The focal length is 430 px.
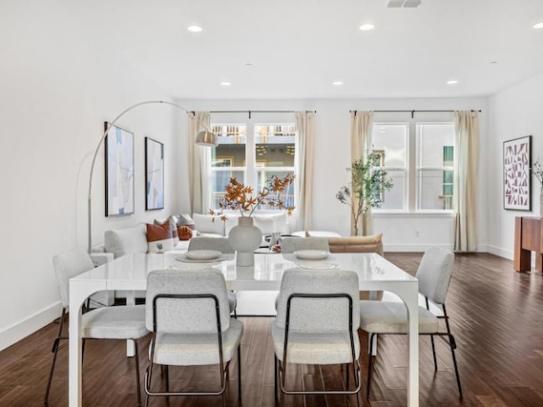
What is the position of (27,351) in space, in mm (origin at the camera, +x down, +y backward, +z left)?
(1087, -3162, 1795)

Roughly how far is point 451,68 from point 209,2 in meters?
3.74

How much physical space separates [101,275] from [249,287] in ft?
2.58

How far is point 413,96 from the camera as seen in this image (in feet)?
25.9

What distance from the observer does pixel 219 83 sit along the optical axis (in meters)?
6.79

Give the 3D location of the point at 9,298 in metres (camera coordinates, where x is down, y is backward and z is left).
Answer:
(0.73, -3.30, 2.01)

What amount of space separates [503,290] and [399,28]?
3245mm

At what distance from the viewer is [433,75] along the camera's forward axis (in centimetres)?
641

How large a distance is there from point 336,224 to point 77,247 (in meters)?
4.92

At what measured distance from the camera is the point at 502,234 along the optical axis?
7.60 m

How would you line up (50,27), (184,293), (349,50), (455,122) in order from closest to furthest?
(184,293) < (50,27) < (349,50) < (455,122)

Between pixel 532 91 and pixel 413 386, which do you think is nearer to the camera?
pixel 413 386

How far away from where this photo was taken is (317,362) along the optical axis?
2.01 m

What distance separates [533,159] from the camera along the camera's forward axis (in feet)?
21.5

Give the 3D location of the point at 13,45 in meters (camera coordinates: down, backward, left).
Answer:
(-1.22, -3.30, 1.98)

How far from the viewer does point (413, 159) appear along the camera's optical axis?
8120mm

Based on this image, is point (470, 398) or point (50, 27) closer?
point (470, 398)

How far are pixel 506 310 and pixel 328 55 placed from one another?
3.54 meters

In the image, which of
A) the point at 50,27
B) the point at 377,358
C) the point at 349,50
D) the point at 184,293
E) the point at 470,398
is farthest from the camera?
the point at 349,50

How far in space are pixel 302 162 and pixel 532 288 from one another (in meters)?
4.15

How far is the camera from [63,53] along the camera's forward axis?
4037 millimetres

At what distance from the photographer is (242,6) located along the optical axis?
4000 millimetres

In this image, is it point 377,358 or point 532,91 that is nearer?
point 377,358
